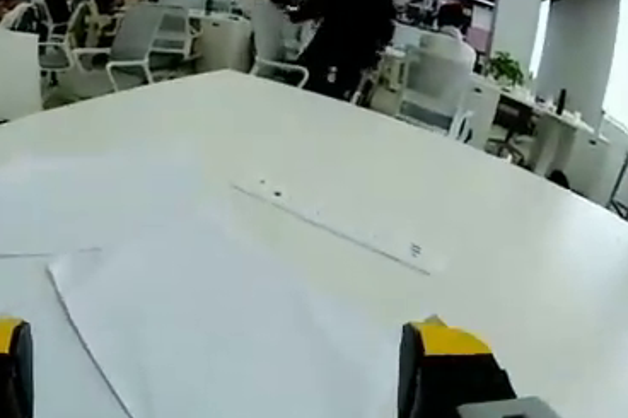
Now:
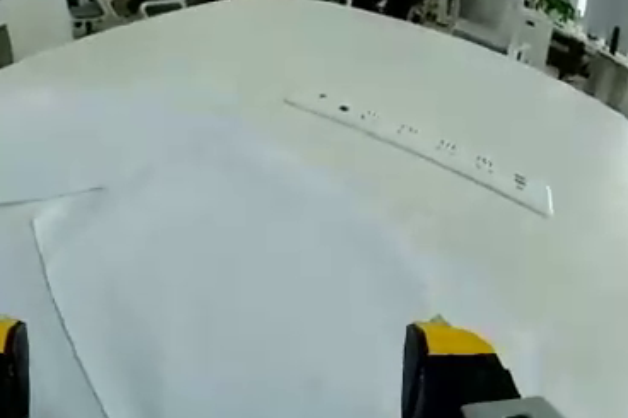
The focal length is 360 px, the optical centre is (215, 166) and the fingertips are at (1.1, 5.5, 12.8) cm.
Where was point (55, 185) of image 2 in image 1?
[56, 243]
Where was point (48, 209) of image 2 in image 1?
[57, 261]
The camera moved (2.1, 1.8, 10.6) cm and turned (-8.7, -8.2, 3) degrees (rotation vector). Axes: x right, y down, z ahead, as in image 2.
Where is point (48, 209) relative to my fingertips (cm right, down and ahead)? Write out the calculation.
Match in image 1: (57, 261)
Lens distortion: large, but it has little effect on this depth
Without the rotation = (57, 261) rotated by (8.7, 8.2, -3) degrees = (122, 207)
Disparity in x = 122 - 48 = 74 px
Pixels from centre = 122 - 215 = -93 px
Depth = (focal length * move right - pixels from centre * move ahead) / disparity = (360 * 2.1 - (-93) * 10.6) / 74 = (756 - (-985.8)) / 74 = 1741.8 / 74 = 23.5 cm
Right of the camera ~ -11.9 cm
Down from the camera ~ 3.0 cm
Offset = (right, down, depth) - fingertips = (-11.9, 3.0, 23.5) - (1.1, 5.5, 12.8) = (-13.0, -2.5, 10.7) cm
If I closed now, would that point be between the fingertips? no
